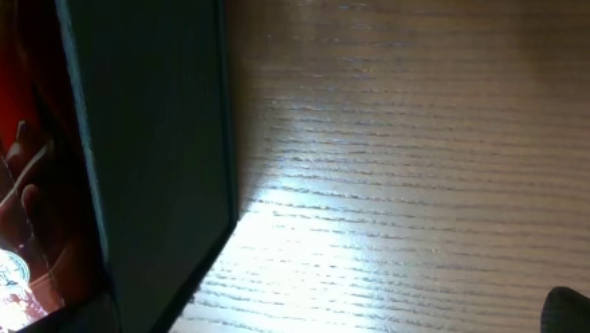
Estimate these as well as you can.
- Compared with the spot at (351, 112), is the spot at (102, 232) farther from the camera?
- No.
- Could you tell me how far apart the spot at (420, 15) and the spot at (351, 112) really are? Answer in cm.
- 4.0 cm.
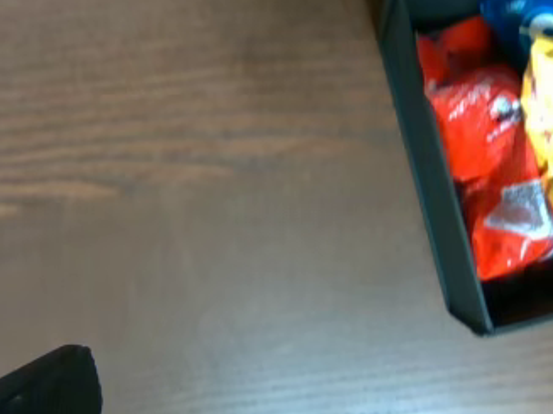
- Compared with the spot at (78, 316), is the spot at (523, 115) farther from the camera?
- No.
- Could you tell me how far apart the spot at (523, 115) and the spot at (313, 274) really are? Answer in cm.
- 15.7 cm.
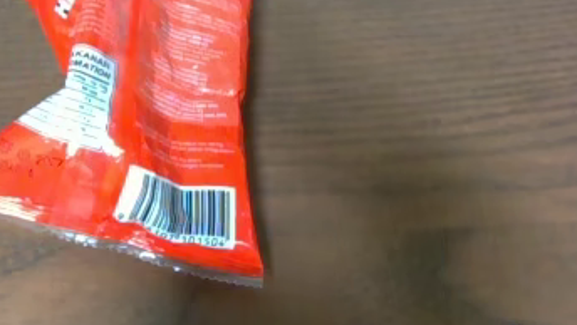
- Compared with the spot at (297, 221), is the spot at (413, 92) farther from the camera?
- Yes.
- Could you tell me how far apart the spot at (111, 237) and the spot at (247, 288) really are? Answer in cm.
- 6.0 cm.
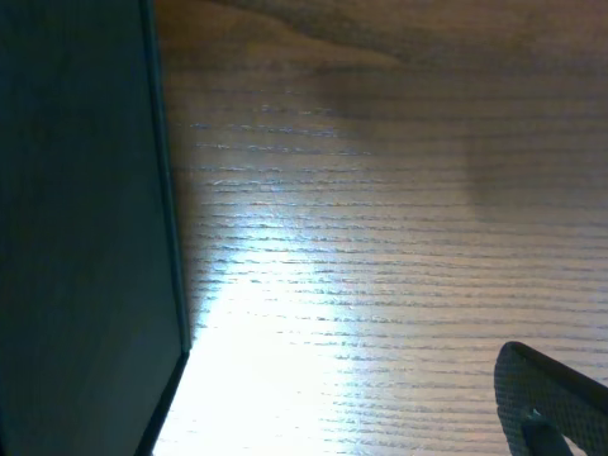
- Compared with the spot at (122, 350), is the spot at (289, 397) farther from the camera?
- Yes.
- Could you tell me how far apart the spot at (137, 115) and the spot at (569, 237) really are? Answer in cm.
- 13.5 cm.
